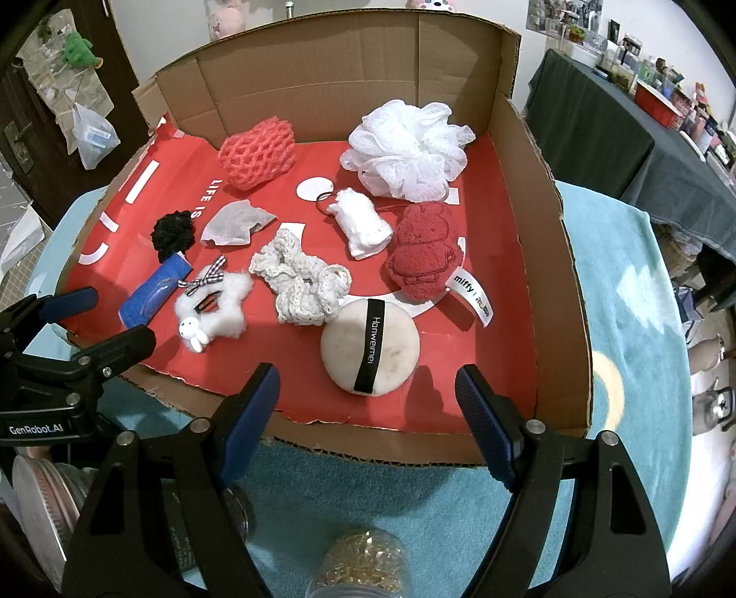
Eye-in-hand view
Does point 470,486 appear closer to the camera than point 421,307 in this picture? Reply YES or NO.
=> YES
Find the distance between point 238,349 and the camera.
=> Close to 16.1 cm.
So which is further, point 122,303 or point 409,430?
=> Point 122,303 sits farther back.
